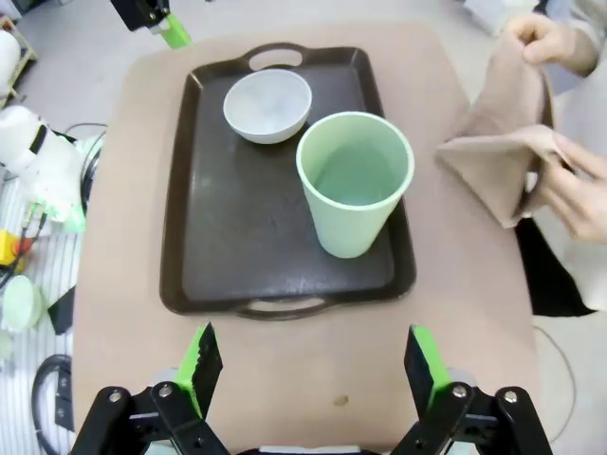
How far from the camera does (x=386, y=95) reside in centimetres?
46.5

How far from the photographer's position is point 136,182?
1.485ft

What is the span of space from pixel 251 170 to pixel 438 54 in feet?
1.220

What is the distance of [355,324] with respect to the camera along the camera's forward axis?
360mm

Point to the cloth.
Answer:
(502, 142)

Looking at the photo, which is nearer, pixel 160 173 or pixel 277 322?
pixel 277 322

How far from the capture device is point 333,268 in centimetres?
38.3

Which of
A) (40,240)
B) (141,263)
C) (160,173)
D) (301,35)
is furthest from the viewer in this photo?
(40,240)

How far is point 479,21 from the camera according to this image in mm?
1695

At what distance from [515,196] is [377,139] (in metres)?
0.193

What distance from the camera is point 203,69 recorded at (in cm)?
49.2

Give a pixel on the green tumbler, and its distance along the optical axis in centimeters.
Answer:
[354,180], 35.0 centimeters

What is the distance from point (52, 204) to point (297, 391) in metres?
0.597

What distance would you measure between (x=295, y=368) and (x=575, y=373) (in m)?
1.223

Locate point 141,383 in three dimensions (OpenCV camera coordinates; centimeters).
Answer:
(-20.0, 17.8, 35.4)

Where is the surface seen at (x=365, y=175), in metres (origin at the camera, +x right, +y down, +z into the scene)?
(0.057, -0.059, 0.334)

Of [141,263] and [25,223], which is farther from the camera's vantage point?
[25,223]

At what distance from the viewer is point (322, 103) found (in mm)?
467

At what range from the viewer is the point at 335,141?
0.288m
